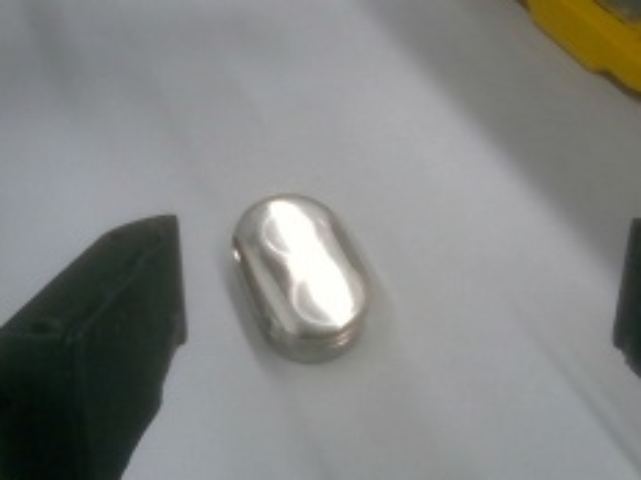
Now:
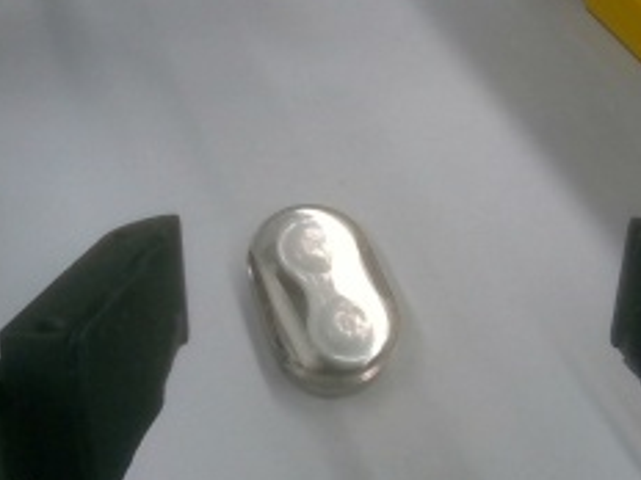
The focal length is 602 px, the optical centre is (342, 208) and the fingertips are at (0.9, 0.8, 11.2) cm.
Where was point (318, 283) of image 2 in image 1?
[297, 262]
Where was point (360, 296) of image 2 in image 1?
[336, 272]
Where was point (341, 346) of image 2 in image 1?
[319, 314]
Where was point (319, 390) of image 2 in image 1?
[300, 356]
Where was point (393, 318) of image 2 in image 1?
[366, 290]
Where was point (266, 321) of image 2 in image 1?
[251, 297]
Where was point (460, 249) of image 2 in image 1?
[426, 232]
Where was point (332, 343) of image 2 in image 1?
[312, 312]
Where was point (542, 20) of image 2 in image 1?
[494, 34]
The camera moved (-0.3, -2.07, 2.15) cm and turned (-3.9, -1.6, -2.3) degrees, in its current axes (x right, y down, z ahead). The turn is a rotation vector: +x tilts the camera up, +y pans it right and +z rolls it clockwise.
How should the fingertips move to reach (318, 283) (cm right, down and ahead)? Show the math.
Same point in image 1: (297, 262)
Lens distortion: small
Without the rotation = (297, 262) rotated by (3.9, 1.6, 2.3) degrees = (313, 219)
Parallax in y = 219 - 283 = -64 px
Pixels from centre = 219 - 208 = 11 px
Depth = (focal length * move down - pixels from centre * move ahead) / parallax = (602 * (-2.07) - 11 * 2.15) / (-64) = (-1246.14 - 23.65) / (-64) = -1269.79 / (-64) = 19.8 cm
Right of the camera = (x - centre x) * depth / focal length = (318 - 342) * 19.8 / 602 = -0.8 cm
Down from the camera = (y - centre y) * depth / focal length = (283 - 208) * 19.8 / 602 = 2.5 cm
Offset = (right, down, depth) - fingertips = (-0.8, 2.5, 19.8) - (0.9, 0.8, 11.2) = (-1.7, 1.7, 8.6) cm
Between the fingers? no
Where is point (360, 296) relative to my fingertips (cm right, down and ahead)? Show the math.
Same point in image 1: (336, 272)
Lens distortion: small
Without the rotation = (336, 272) rotated by (3.9, 1.6, 2.3) degrees = (351, 231)
Parallax in y = 231 - 296 = -65 px
Pixels from centre = 231 - 208 = 23 px
Depth = (focal length * move down - pixels from centre * move ahead) / parallax = (602 * (-2.07) - 23 * 2.15) / (-65) = (-1246.14 - 49.45) / (-65) = -1295.59 / (-65) = 19.9 cm
Right of the camera = (x - centre x) * depth / focal length = (360 - 342) * 19.9 / 602 = 0.6 cm
Down from the camera = (y - centre y) * depth / focal length = (296 - 208) * 19.9 / 602 = 2.9 cm
Offset = (right, down, depth) - fingertips = (0.6, 2.9, 19.9) - (0.9, 0.8, 11.2) = (-0.3, 2.1, 8.7) cm
Between the fingers? no
